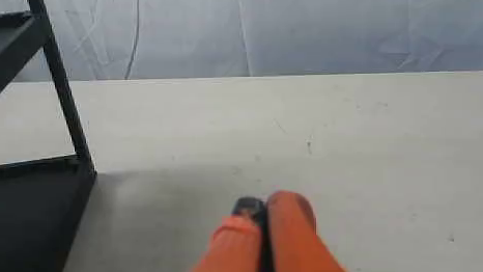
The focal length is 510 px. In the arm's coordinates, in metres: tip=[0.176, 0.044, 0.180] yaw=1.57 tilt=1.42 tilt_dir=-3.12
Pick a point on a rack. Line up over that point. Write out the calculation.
Rack: pixel (38, 25)
Spot straight below the gripper: below the image
Gap right in the image ≈ -0.199 m
Gap up in the image ≈ 0.320 m
Image right, in the arm's axes = (cos(yaw), sin(yaw)) = (cos(1.57), sin(1.57)) = (0.001, 1.000)
Image up, in the arm's axes = (-sin(yaw), cos(yaw)) = (-1.000, 0.001)
Move = gap right × image right + gap up × image up = -0.199 × (0.001, 1.000) + 0.320 × (-1.000, 0.001) = (-0.320, -0.199) m
New position = tip + move = (0.176, 0.044) + (-0.320, -0.199) = (-0.144, -0.155) m
Distance to move = √((-0.320)² + (-0.199)²) = 0.377 m
Lined up before moving (within 0.02 m)? 0.377 ≥ 0.02, so no
